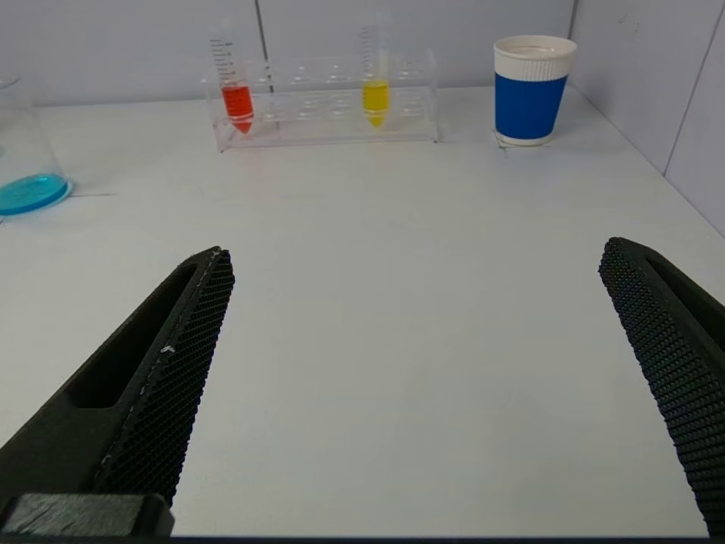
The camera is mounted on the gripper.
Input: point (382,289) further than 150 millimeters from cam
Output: yes
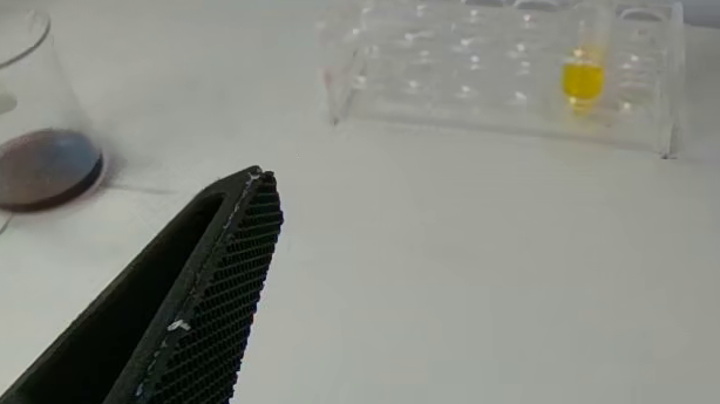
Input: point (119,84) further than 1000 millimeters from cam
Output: no
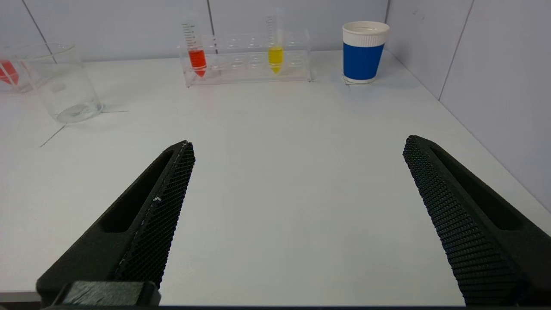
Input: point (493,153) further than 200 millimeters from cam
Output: yes
